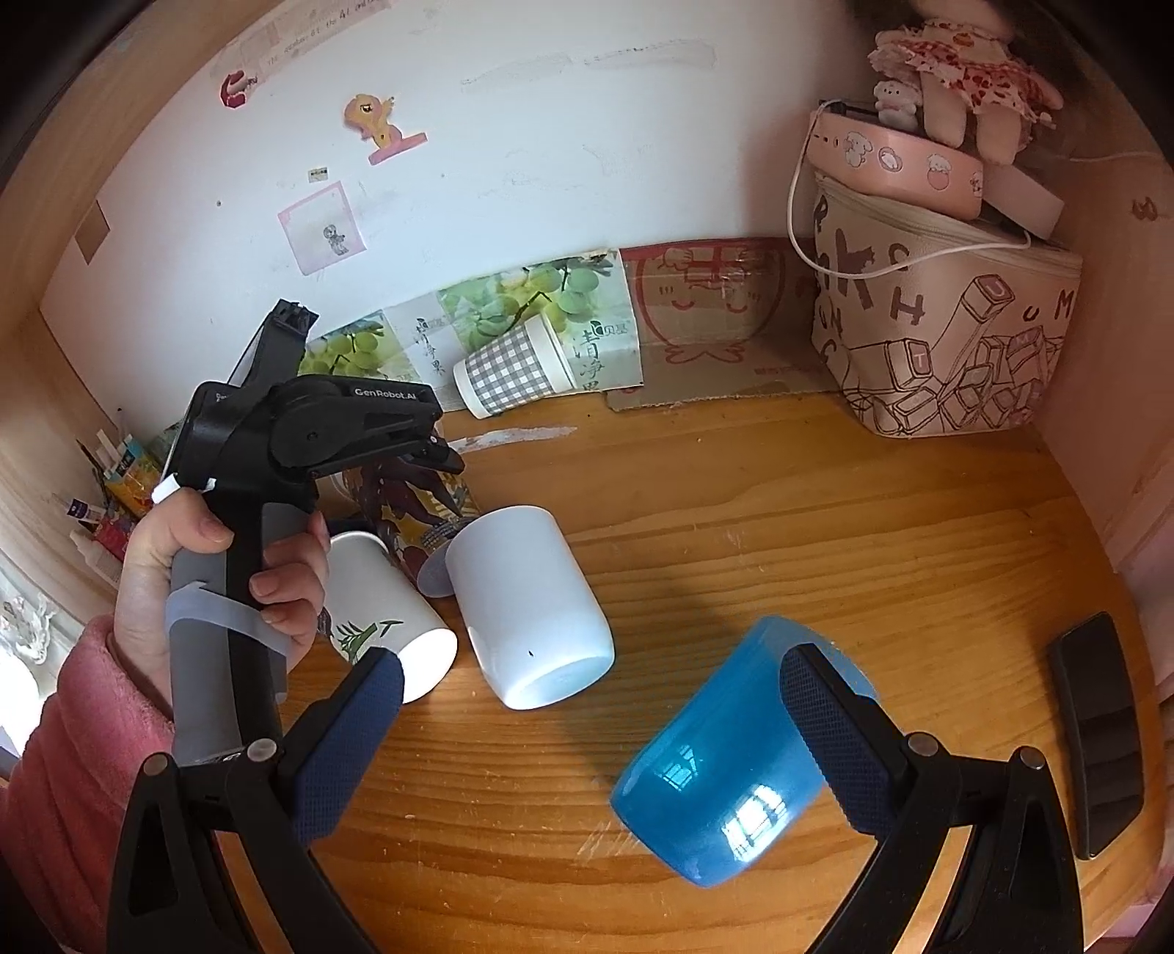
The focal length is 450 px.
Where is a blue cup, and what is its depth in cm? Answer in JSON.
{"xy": [727, 773], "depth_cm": 13.2}
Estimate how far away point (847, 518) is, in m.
0.25
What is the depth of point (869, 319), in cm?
23.0
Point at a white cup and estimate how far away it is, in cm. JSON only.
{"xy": [540, 634], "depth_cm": 18.7}
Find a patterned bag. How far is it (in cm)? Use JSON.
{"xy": [947, 346], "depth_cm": 20.4}
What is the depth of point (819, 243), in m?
0.25
